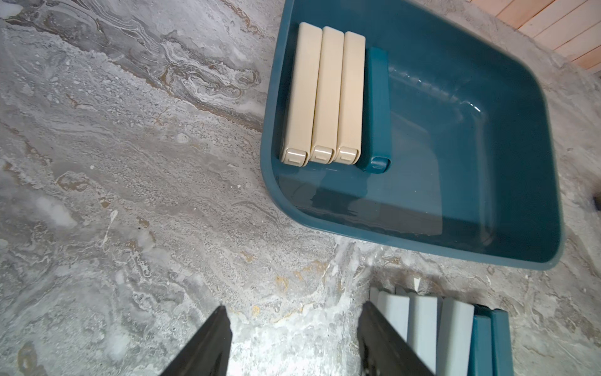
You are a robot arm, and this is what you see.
Of the storage box at (455, 146) and the spot at (254, 172), which is a longer way from the camera?
(A) the spot at (254, 172)
(B) the storage box at (455, 146)
B
I need the actual distance from the spot at (528, 154) to the storage box at (455, 146), not the on-screen one.
(A) 4.6 cm
(B) 7.5 cm
B
Could you estimate how far the spot at (540, 53) is from the camera?
(A) 42.2 cm
(B) 76.4 cm
(C) 138.4 cm
(D) 250.7 cm
A
which of the spot at (139, 305) and the spot at (528, 154) does the camera see from farther away
(A) the spot at (139, 305)
(B) the spot at (528, 154)
B
How far does the camera sit from the spot at (338, 45)?
(A) 12.5 cm
(B) 23.1 cm
(C) 6.8 cm
(D) 3.7 cm
B
distance camera the spot at (309, 69)
(A) 21.6 cm
(B) 10.8 cm
(C) 43.3 cm
A
